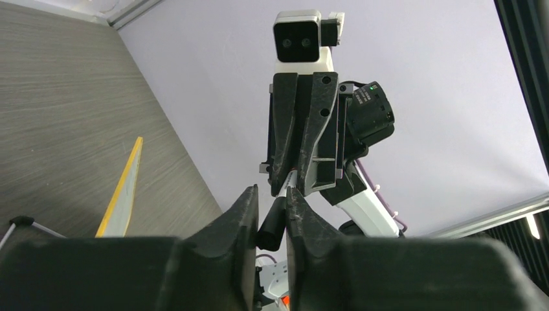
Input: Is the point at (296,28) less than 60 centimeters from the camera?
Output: yes
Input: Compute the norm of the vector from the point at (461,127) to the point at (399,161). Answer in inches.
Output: about 7.6 inches
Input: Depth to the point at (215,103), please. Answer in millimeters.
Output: about 838 millimeters
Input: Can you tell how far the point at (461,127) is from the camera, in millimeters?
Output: about 789 millimeters
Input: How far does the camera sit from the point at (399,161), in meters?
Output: about 0.831 meters
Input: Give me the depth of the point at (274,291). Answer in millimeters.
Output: about 605 millimeters
